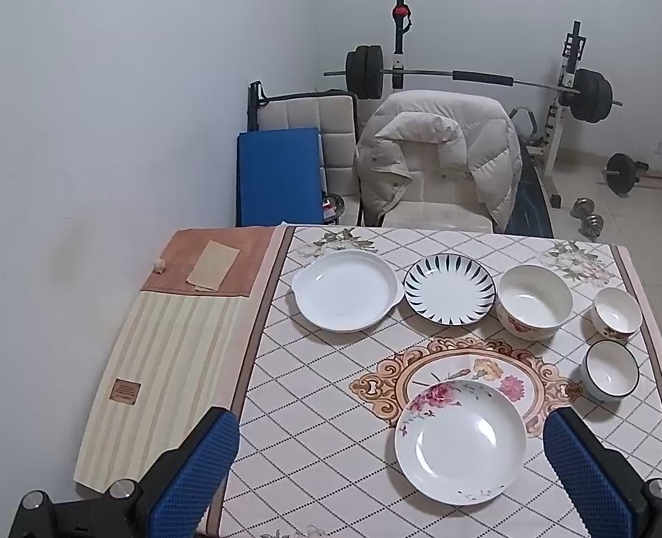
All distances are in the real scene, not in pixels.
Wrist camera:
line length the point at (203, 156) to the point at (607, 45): 2.408 m
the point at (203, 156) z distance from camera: 1.075 m
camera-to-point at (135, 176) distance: 0.789 m
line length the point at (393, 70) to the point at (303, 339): 1.755 m
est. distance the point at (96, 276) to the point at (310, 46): 1.781 m
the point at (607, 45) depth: 1.560 m
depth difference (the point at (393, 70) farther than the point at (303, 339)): 1.168 m
